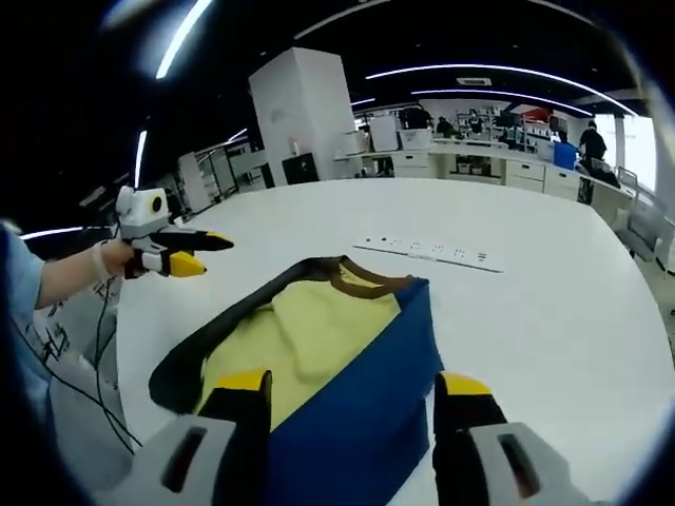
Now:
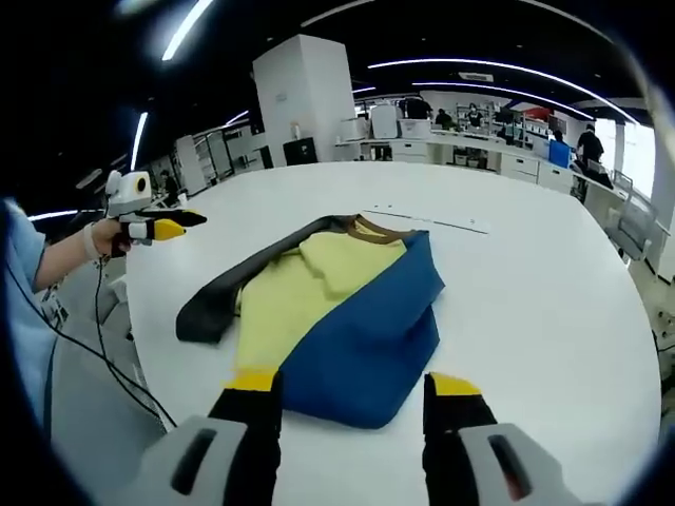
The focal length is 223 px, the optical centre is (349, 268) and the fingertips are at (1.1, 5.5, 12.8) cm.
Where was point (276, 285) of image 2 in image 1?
[245, 352]
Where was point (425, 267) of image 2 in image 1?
[423, 332]
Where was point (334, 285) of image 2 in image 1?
[306, 363]
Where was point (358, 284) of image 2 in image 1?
[335, 362]
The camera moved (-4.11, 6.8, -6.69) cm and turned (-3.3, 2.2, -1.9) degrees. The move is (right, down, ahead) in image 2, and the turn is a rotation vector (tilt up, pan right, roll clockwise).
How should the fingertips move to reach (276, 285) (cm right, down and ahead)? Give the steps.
Match in image 1: (245, 352)
Lens distortion: too large to triangulate
Depth by eye ≈ 32.7 cm
Right of the camera ≈ -11.0 cm
Down from the camera ≈ 2.5 cm
From the fingertips = (right, down, depth) - fingertips = (-11.0, 2.5, 32.7) - (1.1, 5.5, 12.8) = (-12.1, -3.0, 19.9) cm
Between the fingers? no
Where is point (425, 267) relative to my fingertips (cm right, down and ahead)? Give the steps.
Match in image 1: (423, 332)
Lens distortion: too large to triangulate
Depth by eye ≈ 29.7 cm
Right of the camera ≈ 10.6 cm
Down from the camera ≈ -0.2 cm
From the fingertips = (right, down, depth) - fingertips = (10.6, -0.2, 29.7) - (1.1, 5.5, 12.8) = (9.5, -5.7, 16.9) cm
Between the fingers? no
